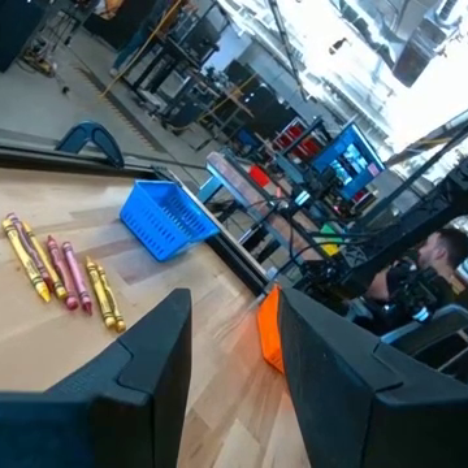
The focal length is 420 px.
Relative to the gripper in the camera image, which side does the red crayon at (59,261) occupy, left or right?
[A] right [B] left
B
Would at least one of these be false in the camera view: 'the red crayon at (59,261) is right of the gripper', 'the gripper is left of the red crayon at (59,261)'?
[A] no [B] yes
B
